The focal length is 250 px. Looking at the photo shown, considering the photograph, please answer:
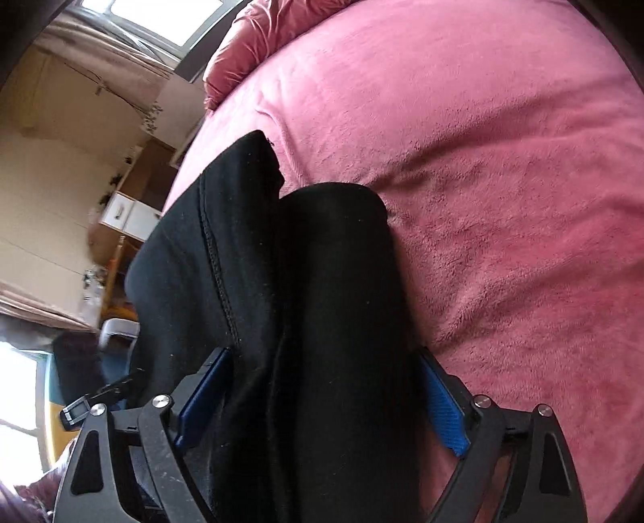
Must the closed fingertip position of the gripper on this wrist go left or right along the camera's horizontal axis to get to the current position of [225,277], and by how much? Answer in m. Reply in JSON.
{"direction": "left", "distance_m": 0.046}

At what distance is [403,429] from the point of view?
7.7 centimetres

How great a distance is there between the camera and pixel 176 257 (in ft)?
0.432

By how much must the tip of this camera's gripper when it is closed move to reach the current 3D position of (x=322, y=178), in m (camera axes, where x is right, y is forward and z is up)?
(-0.001, 0.032, 0.106)

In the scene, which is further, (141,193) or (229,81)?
(141,193)

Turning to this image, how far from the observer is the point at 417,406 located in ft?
0.283

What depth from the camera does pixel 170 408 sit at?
6.2 centimetres

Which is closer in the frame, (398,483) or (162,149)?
(398,483)

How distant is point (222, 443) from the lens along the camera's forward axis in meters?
0.079

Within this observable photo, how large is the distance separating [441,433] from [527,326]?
0.051 m

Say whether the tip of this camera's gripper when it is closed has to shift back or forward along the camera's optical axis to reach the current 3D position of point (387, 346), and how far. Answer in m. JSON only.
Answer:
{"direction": "back", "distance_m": 0.040}

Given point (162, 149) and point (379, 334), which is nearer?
point (379, 334)

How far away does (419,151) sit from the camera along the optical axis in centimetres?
11.7

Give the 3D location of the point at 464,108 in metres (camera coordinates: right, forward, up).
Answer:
(0.083, 0.101, 0.100)

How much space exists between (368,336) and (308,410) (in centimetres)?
3.6

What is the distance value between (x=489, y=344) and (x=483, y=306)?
16 millimetres

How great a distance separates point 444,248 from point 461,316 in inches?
1.20

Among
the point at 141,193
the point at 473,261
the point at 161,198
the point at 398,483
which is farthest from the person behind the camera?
the point at 161,198

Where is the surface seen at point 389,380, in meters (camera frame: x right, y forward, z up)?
(0.025, 0.084, -0.037)

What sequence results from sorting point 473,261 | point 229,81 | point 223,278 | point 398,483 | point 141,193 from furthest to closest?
point 141,193 → point 229,81 → point 223,278 → point 473,261 → point 398,483

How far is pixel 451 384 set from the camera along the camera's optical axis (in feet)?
0.237

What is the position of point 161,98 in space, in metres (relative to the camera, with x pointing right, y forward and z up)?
(-1.134, 1.108, 1.276)

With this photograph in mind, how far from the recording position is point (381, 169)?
0.131 meters

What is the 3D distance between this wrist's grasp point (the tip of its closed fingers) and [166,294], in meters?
0.108

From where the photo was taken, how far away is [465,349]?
0.272ft

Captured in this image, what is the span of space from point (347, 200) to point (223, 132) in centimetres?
46.0
